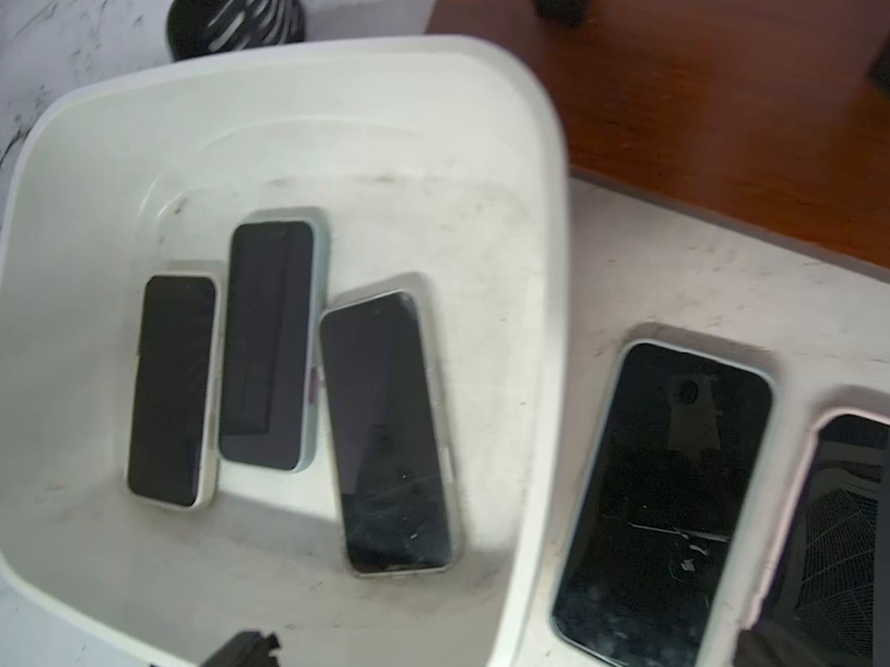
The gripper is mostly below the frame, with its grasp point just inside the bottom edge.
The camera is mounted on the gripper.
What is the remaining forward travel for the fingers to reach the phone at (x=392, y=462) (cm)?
17.6 centimetres

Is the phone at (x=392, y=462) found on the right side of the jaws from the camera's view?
no

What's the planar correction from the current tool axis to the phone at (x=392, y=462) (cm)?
left by 6.5 centimetres, then down by 8.7 centimetres

